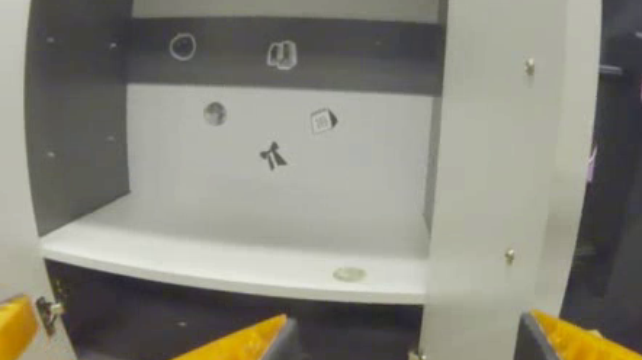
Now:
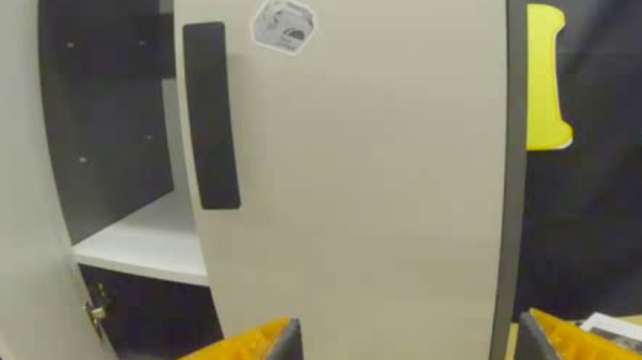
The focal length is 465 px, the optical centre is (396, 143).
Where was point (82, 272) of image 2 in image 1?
[46, 266]
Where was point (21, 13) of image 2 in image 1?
[13, 2]
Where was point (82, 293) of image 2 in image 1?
[44, 288]
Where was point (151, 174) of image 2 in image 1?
[113, 175]
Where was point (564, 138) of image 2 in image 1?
hidden
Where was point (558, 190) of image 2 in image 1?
hidden
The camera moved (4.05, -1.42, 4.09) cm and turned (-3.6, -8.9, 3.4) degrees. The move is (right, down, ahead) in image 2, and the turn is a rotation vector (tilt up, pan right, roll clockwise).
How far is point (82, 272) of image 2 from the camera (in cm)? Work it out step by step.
Match in image 1: (46, 266)
Lens distortion: too large to triangulate
Depth by eye ≈ 47.8 cm
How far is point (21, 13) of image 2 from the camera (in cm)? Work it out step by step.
Match in image 1: (13, 2)
Lens distortion: too large to triangulate
Depth by eye ≈ 36.7 cm
